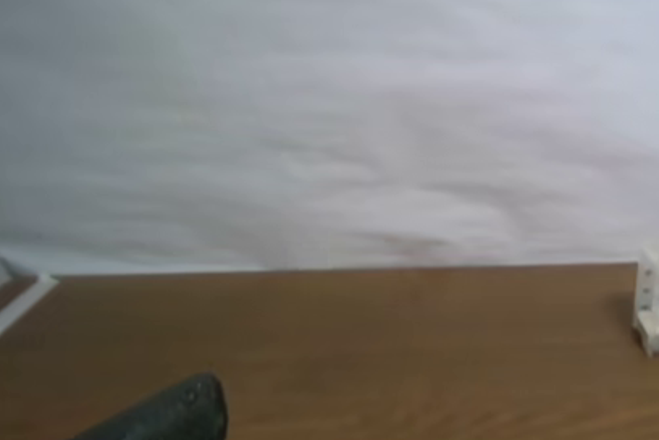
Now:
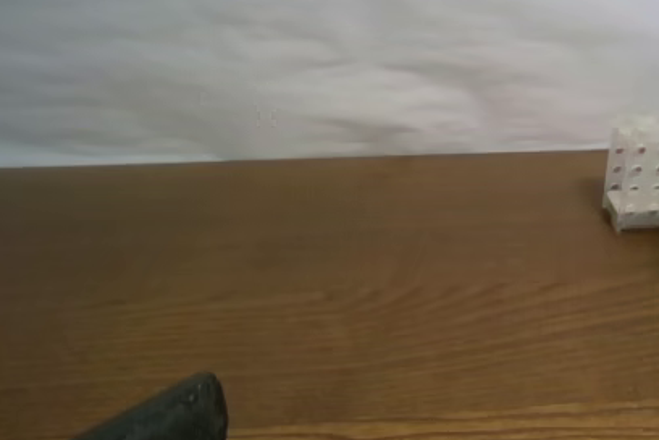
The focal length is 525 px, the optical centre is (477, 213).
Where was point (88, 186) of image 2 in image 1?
[142, 296]
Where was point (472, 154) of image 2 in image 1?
[503, 267]
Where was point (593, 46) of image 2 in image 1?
[619, 167]
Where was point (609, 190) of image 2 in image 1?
[640, 310]
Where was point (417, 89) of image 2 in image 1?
[452, 206]
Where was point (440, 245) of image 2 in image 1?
[472, 366]
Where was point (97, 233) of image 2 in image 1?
[149, 346]
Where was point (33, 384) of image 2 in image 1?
out of view
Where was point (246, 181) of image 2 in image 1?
[288, 293]
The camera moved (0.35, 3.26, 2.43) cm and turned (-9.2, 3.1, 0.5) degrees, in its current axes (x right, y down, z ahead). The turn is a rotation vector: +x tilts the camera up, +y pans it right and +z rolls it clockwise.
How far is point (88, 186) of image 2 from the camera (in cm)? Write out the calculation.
In image 1: (142, 296)
Lens distortion: small
Without the rotation = (142, 296) rotated by (9.2, -3.1, -0.5) degrees = (106, 216)
Parallax in y = 216 - 186 = 30 px
Pixels from centre = 216 - 213 = 3 px
Depth = (focal length · move down - pixels from centre · move ahead) / parallax = (525 · 3.26 - 3 · 2.43) / 30 = (1711.5 - 7.29) / 30 = 1704.21 / 30 = 56.8 cm
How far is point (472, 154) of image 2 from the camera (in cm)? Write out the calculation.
In image 1: (503, 267)
Lens distortion: small
Without the rotation = (503, 267) rotated by (9.2, -3.1, -0.5) degrees = (475, 182)
Parallax in y = 182 - 154 = 28 px
Pixels from centre = 182 - 213 = -31 px
Depth = (focal length · move down - pixels from centre · move ahead) / parallax = (525 · 3.26 - (-31) · 2.43) / 28 = (1711.5 - (-75.33)) / 28 = 1786.83 / 28 = 63.8 cm
